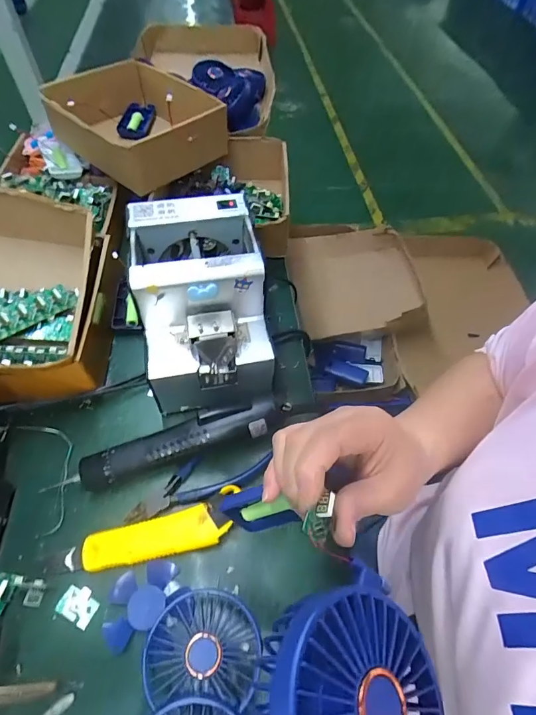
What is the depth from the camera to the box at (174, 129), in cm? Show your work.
Edges: (51, 127), (227, 127)
True size across the view ≈ 26.0 cm
Size in the image = 227 - 51 = 176 px
Focal length ≈ 400 px
Depth = focal length · true size / size in the image = 400 · 26.0 / 176 = 59.1 cm
